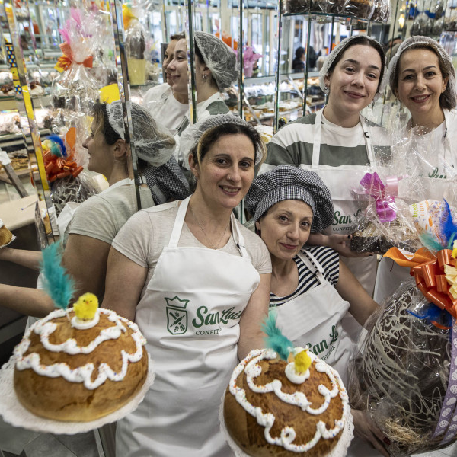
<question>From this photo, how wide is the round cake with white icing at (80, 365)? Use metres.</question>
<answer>0.209 m</answer>
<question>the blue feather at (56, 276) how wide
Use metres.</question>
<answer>0.039 m</answer>
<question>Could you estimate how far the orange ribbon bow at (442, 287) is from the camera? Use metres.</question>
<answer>0.888 m</answer>
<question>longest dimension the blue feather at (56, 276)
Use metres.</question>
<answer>0.103 m</answer>
